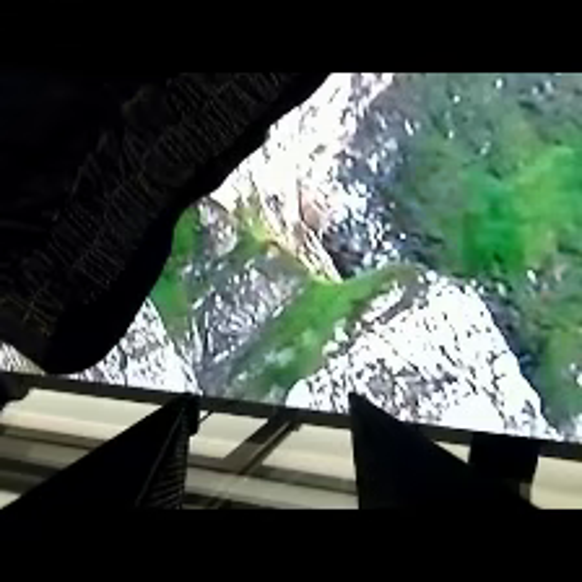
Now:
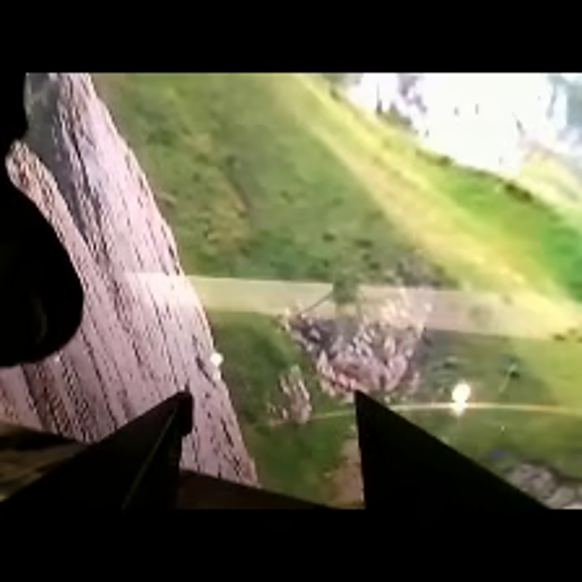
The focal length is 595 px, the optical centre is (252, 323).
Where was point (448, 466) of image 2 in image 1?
on the gripper
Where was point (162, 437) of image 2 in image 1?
on the gripper
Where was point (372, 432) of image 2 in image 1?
on the gripper
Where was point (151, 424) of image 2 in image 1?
on the gripper
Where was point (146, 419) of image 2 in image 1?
on the gripper
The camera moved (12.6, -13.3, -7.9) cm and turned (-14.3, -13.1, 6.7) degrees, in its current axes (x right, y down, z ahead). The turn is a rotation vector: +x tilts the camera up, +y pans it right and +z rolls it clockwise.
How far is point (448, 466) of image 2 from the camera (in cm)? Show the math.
Same point in image 1: it moves with the camera, so can't triangulate
Depth ≈ 11.7 cm
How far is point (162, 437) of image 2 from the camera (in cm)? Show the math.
Same point in image 1: it moves with the camera, so can't triangulate
Depth ≈ 13.5 cm
